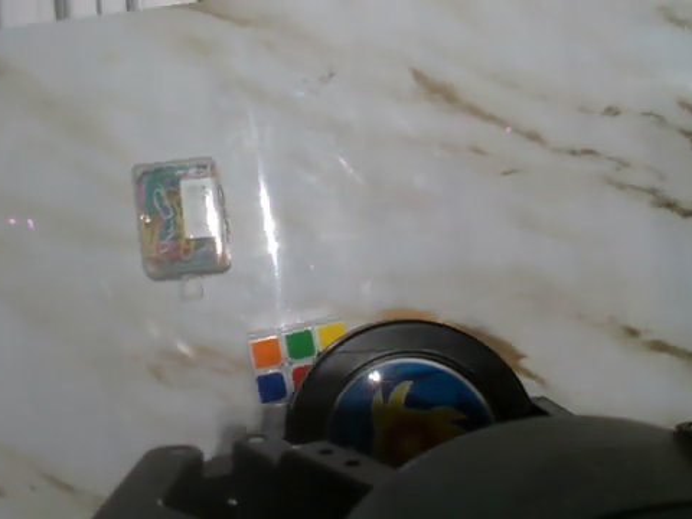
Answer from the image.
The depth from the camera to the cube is 36 cm.
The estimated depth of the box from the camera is 40 cm.
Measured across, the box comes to 5 cm.
